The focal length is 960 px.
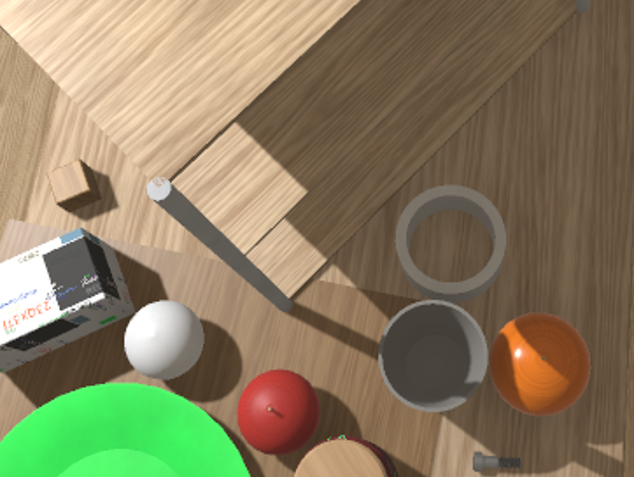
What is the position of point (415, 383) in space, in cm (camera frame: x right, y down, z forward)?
(8.5, 12.3, 83.9)

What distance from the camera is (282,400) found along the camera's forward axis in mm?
794

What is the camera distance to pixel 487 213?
32.24 inches

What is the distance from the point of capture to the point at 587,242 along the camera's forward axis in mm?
848

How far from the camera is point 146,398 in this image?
0.856 m

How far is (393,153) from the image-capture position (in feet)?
2.909

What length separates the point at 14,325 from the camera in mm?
823

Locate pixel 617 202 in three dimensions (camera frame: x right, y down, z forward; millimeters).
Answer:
(271, -31, 852)

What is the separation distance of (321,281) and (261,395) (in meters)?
0.125

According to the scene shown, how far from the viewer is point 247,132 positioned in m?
0.712

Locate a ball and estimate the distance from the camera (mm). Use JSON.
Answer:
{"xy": [163, 339], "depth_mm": 817}

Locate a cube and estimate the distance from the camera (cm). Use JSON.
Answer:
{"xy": [74, 186], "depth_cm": 89.6}

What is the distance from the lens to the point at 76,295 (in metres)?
0.821
